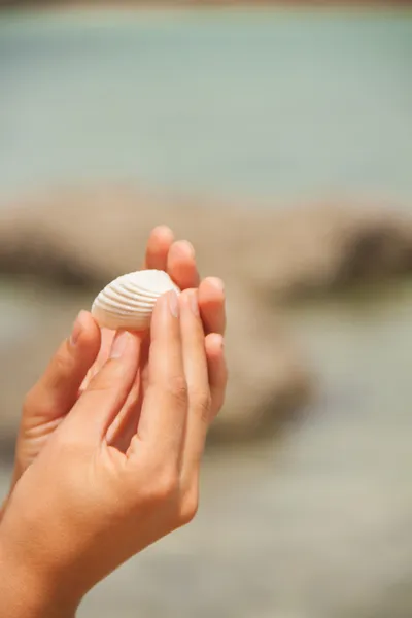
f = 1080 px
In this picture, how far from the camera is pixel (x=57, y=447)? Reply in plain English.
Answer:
The estimated depth of pixel (x=57, y=447) from the camera is 40.2cm.
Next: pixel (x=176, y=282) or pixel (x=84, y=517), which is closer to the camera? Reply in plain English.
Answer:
Measured from the camera, the closer of pixel (x=176, y=282) and pixel (x=84, y=517) is pixel (x=84, y=517).
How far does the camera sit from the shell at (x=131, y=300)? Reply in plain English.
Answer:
The distance from the camera to the shell at (x=131, y=300) is 45.7cm.
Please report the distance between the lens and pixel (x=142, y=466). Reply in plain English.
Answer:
Along the camera's viewing axis, pixel (x=142, y=466) is 39.5cm out.
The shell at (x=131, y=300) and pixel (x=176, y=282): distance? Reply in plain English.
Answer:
distance from the shell at (x=131, y=300) to pixel (x=176, y=282) is roughly 3.7cm
